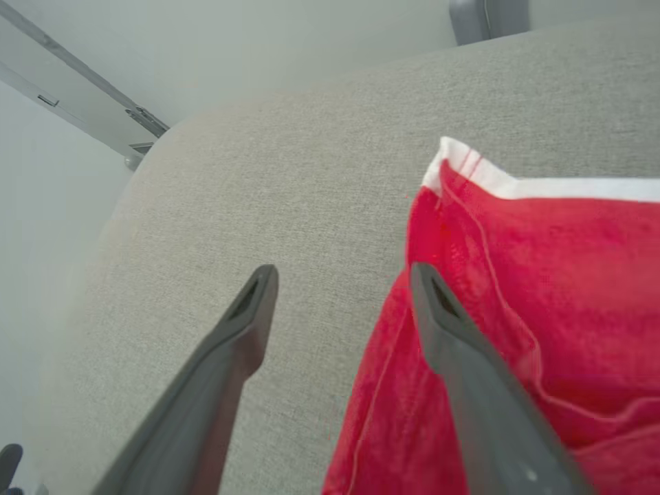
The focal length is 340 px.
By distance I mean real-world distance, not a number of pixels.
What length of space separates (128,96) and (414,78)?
1086 mm

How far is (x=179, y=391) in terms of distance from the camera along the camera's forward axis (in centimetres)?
6.7

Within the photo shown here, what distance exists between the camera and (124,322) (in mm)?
331

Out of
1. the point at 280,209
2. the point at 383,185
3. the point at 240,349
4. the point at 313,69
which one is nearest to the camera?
the point at 240,349

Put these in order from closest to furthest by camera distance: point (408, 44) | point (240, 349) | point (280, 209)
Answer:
1. point (240, 349)
2. point (280, 209)
3. point (408, 44)

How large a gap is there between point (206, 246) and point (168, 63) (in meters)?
0.758

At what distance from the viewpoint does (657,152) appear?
0.156 m

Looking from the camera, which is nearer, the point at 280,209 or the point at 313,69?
the point at 280,209

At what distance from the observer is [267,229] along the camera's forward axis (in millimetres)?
271

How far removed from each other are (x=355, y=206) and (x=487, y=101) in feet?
0.363

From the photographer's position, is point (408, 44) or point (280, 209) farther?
point (408, 44)

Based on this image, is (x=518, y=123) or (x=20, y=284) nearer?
(x=518, y=123)

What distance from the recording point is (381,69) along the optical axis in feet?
0.992

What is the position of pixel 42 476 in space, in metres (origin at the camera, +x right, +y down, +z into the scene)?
(-0.295, 0.235, 0.334)

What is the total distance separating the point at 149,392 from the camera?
272 millimetres

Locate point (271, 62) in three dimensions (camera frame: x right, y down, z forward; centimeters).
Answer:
(-12.5, -39.8, 72.3)

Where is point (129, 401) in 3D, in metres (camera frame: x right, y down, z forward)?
(-0.168, 0.130, 0.282)

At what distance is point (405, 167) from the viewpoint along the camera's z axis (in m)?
0.227

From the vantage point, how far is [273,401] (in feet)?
0.678

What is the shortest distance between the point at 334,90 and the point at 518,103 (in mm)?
169

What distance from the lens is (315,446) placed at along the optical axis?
0.599 feet

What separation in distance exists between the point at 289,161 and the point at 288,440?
0.213m

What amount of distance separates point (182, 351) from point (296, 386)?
4.59 inches
